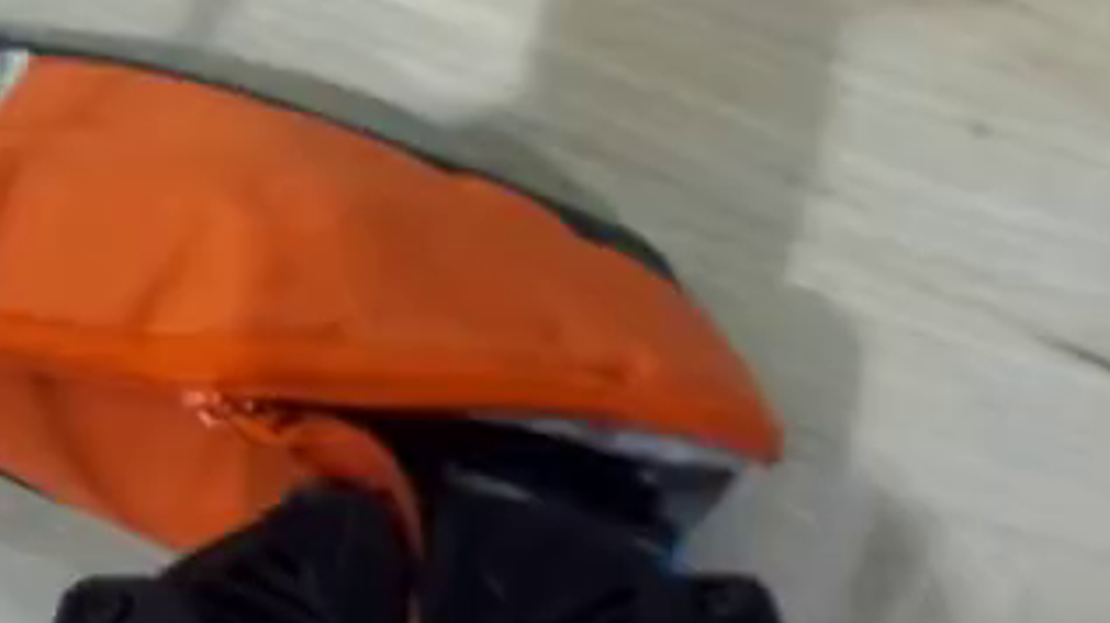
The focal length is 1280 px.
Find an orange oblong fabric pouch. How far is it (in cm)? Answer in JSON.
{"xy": [131, 271], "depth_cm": 20.7}
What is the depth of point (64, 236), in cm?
20.6
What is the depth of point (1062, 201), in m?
0.262
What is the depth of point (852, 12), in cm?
25.6
